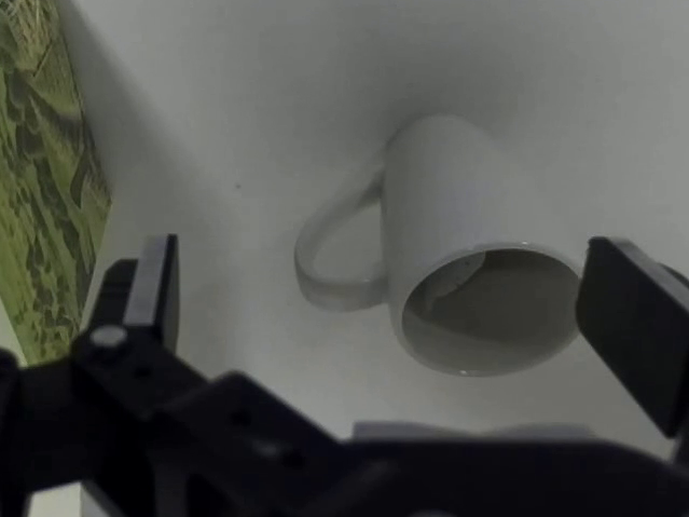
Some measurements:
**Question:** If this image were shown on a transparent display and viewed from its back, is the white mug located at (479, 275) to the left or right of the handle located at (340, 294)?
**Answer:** Left.

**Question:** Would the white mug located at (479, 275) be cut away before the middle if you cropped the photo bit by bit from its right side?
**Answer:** Yes.

